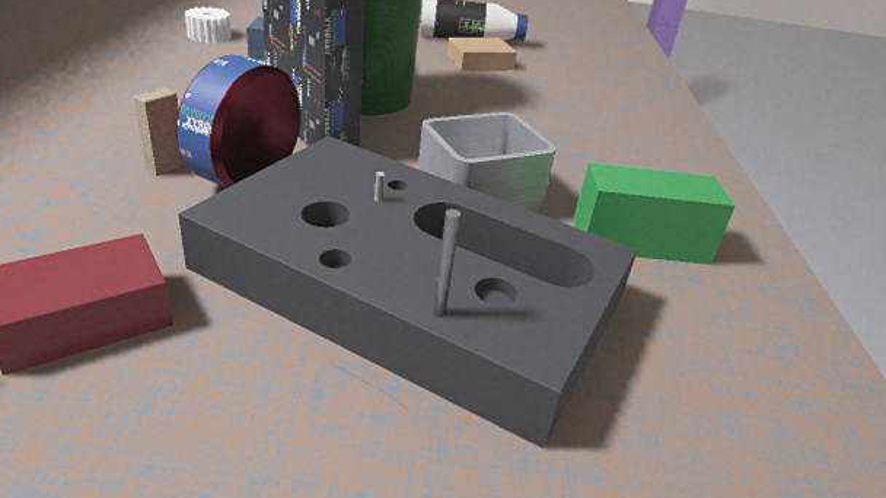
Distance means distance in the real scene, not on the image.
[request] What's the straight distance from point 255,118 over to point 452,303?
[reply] 7.5 inches.
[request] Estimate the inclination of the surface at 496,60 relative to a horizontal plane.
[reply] 89 degrees.
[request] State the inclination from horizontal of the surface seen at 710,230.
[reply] 90 degrees.
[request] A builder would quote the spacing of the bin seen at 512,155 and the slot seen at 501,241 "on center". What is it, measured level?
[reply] 4.2 inches.
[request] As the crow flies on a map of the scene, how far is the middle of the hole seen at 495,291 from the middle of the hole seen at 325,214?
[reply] 4.2 inches.
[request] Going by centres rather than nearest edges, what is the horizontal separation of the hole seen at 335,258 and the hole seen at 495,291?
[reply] 3.2 inches.
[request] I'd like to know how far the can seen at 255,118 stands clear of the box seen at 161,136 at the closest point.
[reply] 1.1 inches.
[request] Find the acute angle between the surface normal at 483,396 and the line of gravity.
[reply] 90 degrees.
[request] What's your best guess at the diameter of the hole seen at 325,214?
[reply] 1.1 inches.
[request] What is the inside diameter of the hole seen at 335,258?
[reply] 0.6 inches.
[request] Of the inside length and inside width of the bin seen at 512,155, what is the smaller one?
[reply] 2.2 inches.
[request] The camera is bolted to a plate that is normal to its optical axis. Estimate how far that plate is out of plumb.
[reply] 35 degrees.
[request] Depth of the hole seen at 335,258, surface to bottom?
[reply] 0.4 inches.
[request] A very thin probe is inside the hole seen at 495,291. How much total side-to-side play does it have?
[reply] 0.8 inches.
